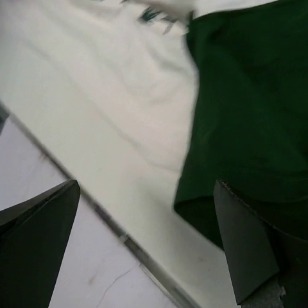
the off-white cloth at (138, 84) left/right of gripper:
Left
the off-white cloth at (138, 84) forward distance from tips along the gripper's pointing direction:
6.0 inches
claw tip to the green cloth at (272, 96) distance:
5.4 inches
